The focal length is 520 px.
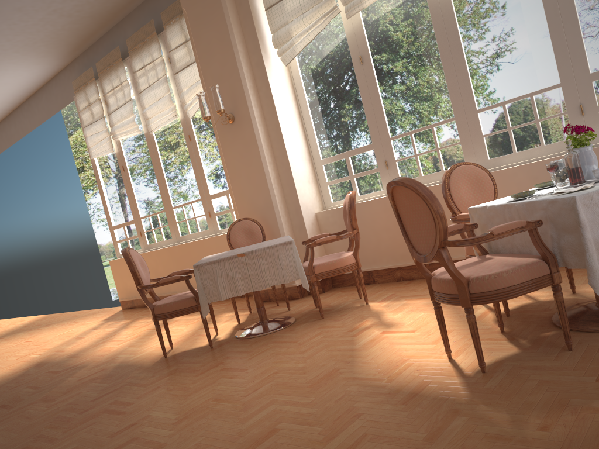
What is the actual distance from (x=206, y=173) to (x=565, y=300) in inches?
180

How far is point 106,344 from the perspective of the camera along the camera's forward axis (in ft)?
17.9

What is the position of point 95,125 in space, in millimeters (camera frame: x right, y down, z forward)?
(-3097, -1589, 7858)

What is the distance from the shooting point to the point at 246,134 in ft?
17.2

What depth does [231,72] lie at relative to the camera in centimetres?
520

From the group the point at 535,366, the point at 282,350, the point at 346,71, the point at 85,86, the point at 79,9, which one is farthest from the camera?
the point at 85,86

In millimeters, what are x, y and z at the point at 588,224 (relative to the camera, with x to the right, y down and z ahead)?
(1185, -27, 2126)

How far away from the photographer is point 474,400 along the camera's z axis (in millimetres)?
2054

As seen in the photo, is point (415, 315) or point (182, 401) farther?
point (415, 315)

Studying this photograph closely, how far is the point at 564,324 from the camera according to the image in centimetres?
228

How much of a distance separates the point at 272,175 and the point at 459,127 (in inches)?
72.9

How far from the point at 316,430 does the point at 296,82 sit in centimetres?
396

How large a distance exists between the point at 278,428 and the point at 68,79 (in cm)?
786

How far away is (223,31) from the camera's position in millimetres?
5153

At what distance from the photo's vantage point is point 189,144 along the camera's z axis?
6.61 meters

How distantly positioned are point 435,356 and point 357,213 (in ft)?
8.14

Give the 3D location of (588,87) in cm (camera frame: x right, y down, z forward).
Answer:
(205, -102, 368)

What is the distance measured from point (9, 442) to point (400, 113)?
3825mm

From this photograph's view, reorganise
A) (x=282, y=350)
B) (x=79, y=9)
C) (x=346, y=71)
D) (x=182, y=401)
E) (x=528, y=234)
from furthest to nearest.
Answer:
(x=79, y=9)
(x=346, y=71)
(x=282, y=350)
(x=182, y=401)
(x=528, y=234)

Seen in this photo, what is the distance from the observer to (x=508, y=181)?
402cm

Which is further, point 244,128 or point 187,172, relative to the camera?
point 187,172

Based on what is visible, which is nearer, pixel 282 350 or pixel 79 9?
pixel 282 350

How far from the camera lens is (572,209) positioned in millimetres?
2140
